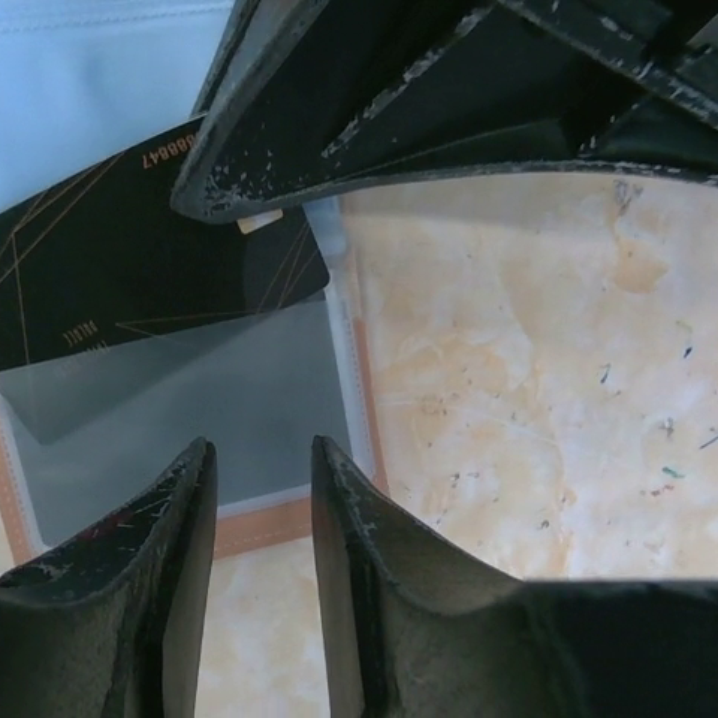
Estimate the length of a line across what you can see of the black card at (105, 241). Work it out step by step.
Real size ≈ 4.1 cm
Edge pixels: (76, 174), (148, 337)
Size in pixels = √((148 - 76)² + (337 - 174)²) = 178 px
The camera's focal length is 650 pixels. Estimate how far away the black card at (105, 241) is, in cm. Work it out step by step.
Distance from the camera = focal length · real size / size in pixels = 650 · 4.1 / 178 = 15.0 cm
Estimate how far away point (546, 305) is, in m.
0.199
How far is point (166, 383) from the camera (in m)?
0.167
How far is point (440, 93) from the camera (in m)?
0.109
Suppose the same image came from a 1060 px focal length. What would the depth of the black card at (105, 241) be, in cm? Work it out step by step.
Distance from the camera = focal length · real size / size in pixels = 1060 · 4.1 / 178 = 24.4 cm
